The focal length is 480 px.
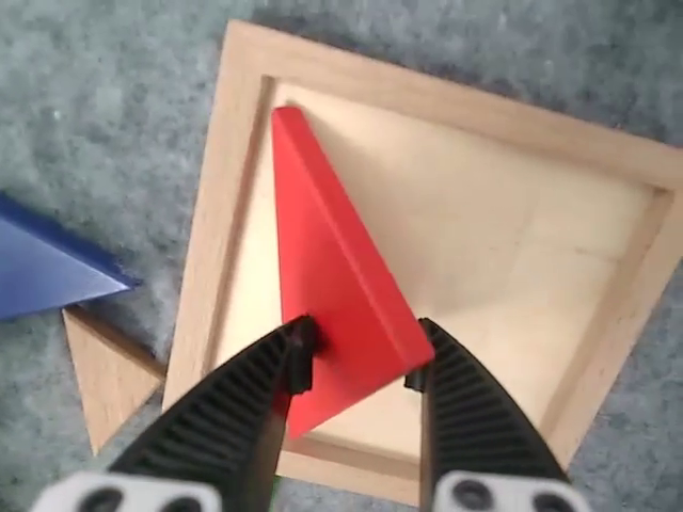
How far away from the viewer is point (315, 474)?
0.146 metres

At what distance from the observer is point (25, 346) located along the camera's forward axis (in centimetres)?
14.6

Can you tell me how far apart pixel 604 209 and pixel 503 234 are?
0.026 metres

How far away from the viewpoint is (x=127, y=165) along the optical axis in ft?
0.419

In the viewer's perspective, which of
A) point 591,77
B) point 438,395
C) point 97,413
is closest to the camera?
point 438,395

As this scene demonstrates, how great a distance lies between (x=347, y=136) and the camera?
0.121 metres

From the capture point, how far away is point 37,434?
156 millimetres

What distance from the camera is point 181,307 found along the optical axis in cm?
13.1

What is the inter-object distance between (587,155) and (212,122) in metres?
0.091

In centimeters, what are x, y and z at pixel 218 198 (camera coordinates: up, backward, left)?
(1.5, -12.2, 3.4)

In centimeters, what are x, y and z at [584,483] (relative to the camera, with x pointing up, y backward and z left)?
(-7.5, -15.8, -7.6)

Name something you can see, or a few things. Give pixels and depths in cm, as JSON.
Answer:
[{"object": "red triangle", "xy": [326, 268], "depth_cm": 11.1}, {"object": "square wooden tray", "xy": [448, 102], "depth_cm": 11.3}]

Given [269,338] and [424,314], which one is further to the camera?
[424,314]

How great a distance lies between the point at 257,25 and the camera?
0.117 m

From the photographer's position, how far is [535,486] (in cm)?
7.3

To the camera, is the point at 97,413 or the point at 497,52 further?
the point at 97,413

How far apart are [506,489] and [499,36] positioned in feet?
0.322

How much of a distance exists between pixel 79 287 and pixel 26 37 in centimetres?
6.4
